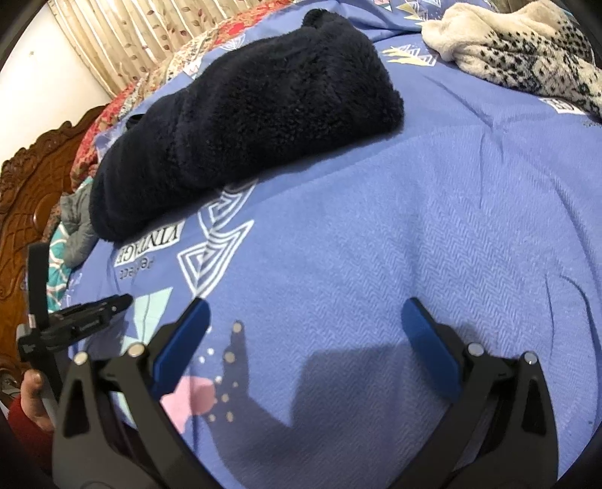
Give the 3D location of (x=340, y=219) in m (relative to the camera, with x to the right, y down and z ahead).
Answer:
(0.023, -0.012, 0.146)

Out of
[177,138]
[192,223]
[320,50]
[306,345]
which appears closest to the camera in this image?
[306,345]

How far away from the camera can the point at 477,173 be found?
113mm

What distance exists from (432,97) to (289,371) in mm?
259

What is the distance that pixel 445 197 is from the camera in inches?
4.62

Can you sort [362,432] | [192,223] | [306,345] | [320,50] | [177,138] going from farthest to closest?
1. [192,223]
2. [177,138]
3. [320,50]
4. [306,345]
5. [362,432]

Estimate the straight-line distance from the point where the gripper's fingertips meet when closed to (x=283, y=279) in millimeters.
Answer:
21

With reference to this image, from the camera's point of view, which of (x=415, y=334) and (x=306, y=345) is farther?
(x=306, y=345)

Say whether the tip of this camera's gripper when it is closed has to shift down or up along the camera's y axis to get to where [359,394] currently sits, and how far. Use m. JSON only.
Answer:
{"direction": "down", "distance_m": 0.036}

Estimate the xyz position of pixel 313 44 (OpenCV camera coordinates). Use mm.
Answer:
(9, -174, 155)

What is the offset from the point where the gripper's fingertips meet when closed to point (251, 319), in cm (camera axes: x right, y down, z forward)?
(-3.3, 1.3, 0.5)

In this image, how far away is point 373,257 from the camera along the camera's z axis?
0.400 ft

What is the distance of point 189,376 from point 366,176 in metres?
0.188

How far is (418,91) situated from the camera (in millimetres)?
188

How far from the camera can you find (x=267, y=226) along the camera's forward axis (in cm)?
17.2

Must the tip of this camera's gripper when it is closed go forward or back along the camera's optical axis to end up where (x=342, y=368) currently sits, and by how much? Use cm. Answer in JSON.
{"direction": "back", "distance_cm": 3.1}

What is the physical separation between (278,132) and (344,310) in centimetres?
13.7

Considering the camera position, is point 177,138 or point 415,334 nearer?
point 415,334

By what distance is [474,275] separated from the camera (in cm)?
8.9

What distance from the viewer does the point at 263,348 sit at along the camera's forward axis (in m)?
0.120

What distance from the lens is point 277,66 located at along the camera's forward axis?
0.159 metres

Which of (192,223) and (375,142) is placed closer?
(375,142)

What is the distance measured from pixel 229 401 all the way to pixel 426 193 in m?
0.172

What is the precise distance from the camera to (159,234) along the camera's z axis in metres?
0.254

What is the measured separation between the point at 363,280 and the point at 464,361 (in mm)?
68

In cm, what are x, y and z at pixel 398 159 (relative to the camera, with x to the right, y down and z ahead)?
(6.7, -5.6, 14.9)

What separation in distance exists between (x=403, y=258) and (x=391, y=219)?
2.6cm
